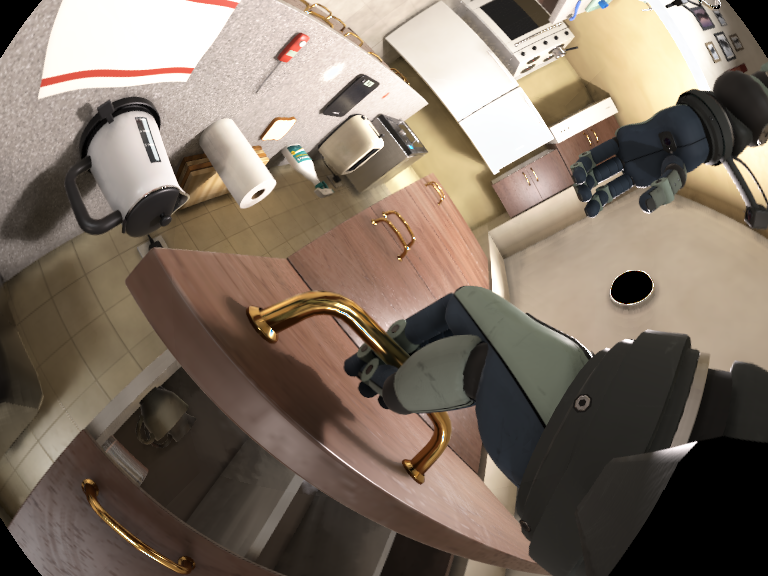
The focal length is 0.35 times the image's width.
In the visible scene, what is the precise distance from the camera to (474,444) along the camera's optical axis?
0.670 metres

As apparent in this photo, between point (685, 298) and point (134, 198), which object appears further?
point (685, 298)

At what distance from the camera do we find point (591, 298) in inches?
50.92

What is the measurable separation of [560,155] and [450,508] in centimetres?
278.4

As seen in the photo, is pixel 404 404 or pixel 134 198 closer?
pixel 404 404

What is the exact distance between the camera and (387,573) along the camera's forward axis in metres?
0.431

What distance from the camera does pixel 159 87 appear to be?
0.266 meters

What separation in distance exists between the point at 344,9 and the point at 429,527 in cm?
225.0

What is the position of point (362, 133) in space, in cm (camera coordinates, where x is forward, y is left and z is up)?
(105.1, 9.5, 68.0)

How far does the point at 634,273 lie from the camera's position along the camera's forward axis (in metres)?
1.051

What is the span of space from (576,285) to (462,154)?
5.911 feet

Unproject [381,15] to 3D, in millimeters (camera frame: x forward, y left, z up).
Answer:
(1328, 19, 2120)

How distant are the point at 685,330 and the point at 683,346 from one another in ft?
4.701

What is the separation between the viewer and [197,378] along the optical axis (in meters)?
0.068

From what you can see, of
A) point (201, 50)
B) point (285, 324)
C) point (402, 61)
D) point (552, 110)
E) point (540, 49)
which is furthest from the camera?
point (402, 61)

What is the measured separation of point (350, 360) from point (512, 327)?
0.313ft

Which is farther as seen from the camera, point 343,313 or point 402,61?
point 402,61

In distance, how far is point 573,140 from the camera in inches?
70.33

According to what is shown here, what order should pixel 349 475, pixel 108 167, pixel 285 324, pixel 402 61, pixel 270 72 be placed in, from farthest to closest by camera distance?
pixel 402 61
pixel 270 72
pixel 108 167
pixel 285 324
pixel 349 475

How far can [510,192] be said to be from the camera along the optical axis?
2.259 meters

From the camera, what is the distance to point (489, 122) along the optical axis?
5.840 ft

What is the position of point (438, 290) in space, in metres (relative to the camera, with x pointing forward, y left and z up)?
(0.900, -0.184, -0.008)

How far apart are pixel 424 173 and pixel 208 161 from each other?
254.8 cm
